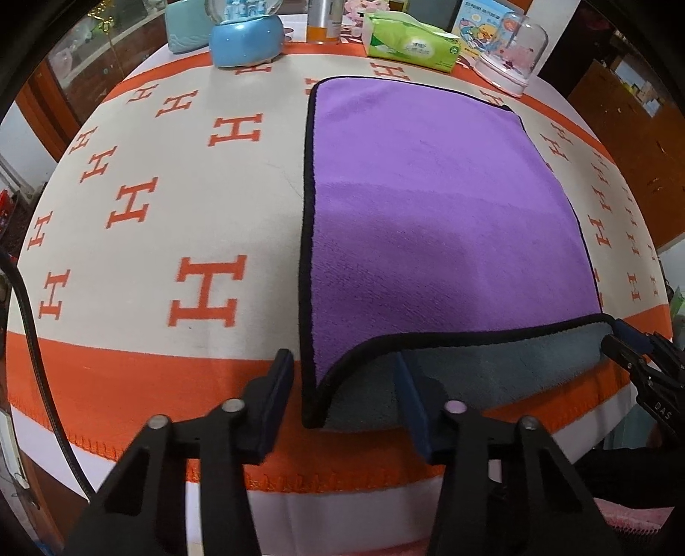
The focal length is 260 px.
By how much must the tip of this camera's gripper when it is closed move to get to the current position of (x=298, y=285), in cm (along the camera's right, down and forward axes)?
(-2.4, -3.8, 2.0)

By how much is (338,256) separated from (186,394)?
122 millimetres

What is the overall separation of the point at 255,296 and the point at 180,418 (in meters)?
0.089

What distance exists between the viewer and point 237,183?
0.170 m

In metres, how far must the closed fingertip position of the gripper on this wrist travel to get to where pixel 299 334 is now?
0.026

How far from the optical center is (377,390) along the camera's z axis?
0.399 feet

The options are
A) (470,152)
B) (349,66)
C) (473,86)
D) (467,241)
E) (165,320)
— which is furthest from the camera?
(473,86)

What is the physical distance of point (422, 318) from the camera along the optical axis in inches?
5.77

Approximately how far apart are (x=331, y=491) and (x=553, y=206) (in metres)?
0.321

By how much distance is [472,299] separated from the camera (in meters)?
0.155

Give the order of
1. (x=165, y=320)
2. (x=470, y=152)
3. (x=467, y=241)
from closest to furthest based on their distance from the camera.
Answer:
(x=165, y=320), (x=467, y=241), (x=470, y=152)

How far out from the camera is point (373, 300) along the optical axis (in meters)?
0.147

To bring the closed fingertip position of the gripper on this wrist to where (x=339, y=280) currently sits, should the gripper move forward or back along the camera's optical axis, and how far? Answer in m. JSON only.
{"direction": "forward", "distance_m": 0.018}

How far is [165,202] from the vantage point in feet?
0.526

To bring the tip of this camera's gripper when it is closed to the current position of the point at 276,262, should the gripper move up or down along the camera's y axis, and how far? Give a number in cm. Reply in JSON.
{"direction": "up", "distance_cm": 5.1}

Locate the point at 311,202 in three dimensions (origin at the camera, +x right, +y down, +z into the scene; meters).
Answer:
(-0.019, -0.057, 0.165)

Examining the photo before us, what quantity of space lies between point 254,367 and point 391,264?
3.91 inches

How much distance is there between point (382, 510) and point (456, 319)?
4.97 inches

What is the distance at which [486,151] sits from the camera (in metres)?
0.209

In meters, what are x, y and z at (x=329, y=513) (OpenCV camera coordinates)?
(-0.007, 0.128, 0.111)

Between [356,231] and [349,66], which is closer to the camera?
[356,231]

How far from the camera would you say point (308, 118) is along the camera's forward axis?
196mm

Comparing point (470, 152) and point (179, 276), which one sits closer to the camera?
point (179, 276)

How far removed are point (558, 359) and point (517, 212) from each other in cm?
12.9

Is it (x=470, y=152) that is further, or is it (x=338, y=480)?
(x=470, y=152)

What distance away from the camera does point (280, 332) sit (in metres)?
0.142

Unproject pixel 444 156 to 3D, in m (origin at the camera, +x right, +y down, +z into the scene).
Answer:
(0.090, -0.116, 0.195)
